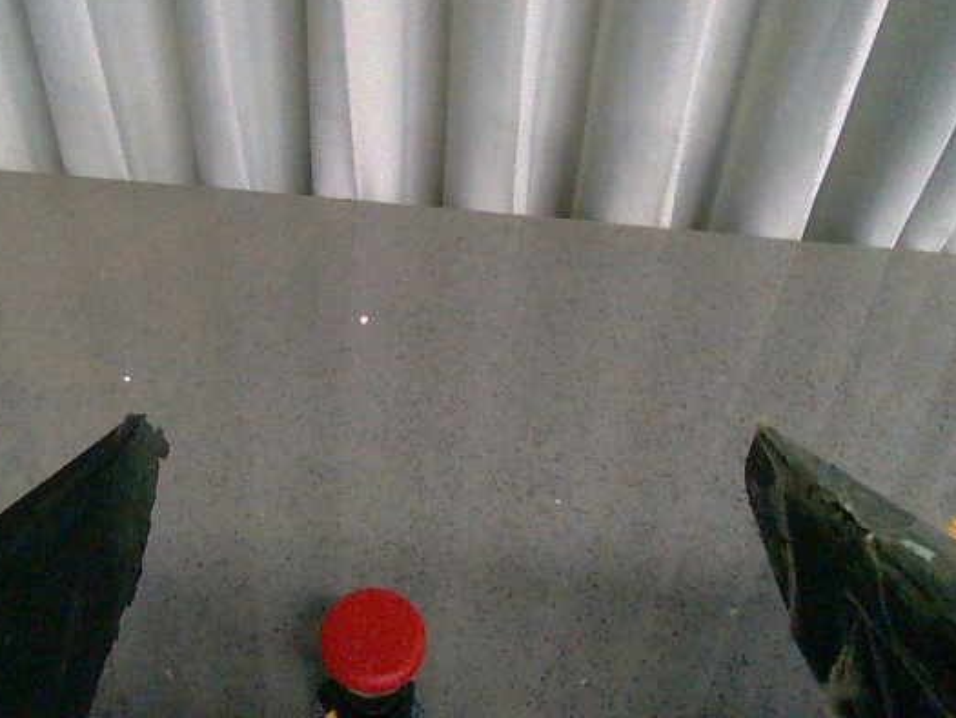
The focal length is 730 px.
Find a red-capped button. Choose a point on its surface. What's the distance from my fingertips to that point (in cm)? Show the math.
Where the fingertips would meet: pixel (443, 444), depth ≈ 10.2 cm
Red-capped button: pixel (376, 642), depth ≈ 25.1 cm
Ahead = object depth − fingertip depth = 25.1 − 10.2 = 14.9 cm
Right of the fingertips ≈ -1.0 cm
Down from the fingertips ≈ 10.1 cm
Total distance = √(ahead² + right² + down²) = √(14.9² + (-1.0)² + 10.1²) = 18.0 cm
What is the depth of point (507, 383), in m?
0.488
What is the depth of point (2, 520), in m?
0.077
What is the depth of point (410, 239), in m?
0.666
